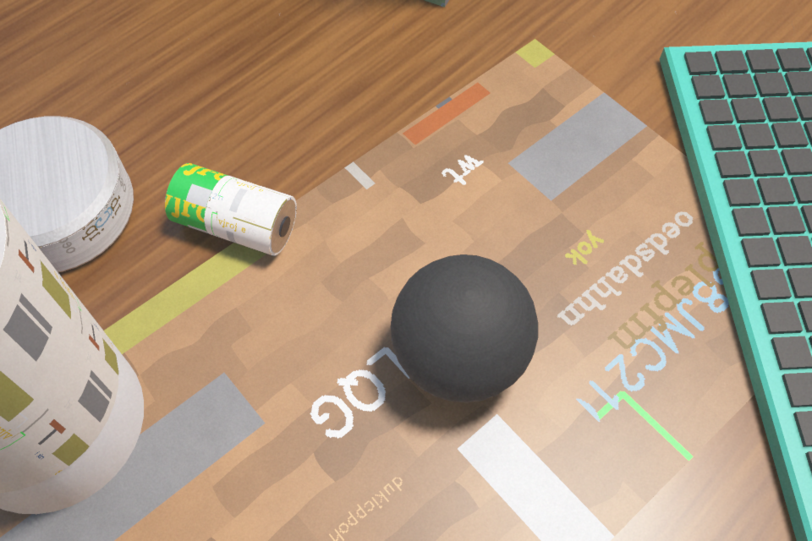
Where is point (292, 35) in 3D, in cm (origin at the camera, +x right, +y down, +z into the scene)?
(-7.3, -15.2, 50.8)

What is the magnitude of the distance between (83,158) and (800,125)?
1.308 feet

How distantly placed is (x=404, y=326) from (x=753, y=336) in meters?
0.178

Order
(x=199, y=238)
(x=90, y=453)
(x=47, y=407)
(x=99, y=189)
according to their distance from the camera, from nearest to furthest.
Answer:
(x=47, y=407) < (x=90, y=453) < (x=99, y=189) < (x=199, y=238)

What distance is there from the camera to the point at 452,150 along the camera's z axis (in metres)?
0.463

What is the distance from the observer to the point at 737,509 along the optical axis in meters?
0.364

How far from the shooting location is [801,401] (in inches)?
14.63

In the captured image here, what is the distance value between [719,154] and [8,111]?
0.418 metres

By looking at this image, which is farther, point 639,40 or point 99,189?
point 639,40

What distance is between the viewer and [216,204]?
1.334 ft

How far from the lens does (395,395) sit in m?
0.389

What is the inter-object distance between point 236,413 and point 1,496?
0.105 meters

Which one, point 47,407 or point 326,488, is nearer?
point 47,407

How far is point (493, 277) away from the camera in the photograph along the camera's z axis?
1.140ft

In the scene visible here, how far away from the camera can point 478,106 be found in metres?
0.480

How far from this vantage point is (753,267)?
0.410 metres

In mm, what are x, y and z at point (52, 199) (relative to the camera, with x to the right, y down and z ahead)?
(-181, -37, 403)
